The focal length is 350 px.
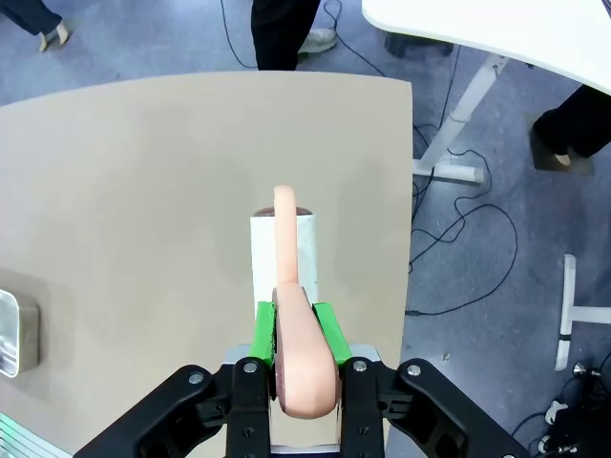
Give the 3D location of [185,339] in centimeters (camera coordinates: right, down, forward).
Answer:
(-14.7, 12.7, 38.9)

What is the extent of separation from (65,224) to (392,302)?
47.1 centimetres

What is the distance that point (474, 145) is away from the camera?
114.7 centimetres

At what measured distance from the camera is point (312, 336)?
118 millimetres

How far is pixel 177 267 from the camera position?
1.330 ft

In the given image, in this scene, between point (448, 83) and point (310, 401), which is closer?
point (310, 401)

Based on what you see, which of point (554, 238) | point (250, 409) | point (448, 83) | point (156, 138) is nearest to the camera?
point (250, 409)

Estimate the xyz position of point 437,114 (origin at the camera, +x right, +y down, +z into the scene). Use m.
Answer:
(0.514, -0.471, 1.244)

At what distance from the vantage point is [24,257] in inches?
16.86

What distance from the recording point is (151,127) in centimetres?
44.3

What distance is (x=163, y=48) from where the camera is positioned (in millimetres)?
1403

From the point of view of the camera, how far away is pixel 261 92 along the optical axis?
0.438m

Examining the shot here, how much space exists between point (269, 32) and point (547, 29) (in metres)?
0.712

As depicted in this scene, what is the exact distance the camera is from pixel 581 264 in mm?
1036

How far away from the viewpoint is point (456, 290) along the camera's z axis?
3.481 ft

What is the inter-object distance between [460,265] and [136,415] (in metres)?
1.142

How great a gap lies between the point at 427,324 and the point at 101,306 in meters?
0.946

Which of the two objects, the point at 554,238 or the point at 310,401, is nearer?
the point at 310,401

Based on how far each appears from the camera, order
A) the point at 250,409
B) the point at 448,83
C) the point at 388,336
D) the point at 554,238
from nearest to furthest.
the point at 250,409 → the point at 388,336 → the point at 554,238 → the point at 448,83

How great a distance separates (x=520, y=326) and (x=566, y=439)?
1.583 feet

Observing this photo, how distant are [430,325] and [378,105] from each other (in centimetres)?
83.6

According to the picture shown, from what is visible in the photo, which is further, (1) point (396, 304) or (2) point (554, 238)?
(2) point (554, 238)

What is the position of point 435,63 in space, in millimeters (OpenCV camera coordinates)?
(551, -734, 1290)
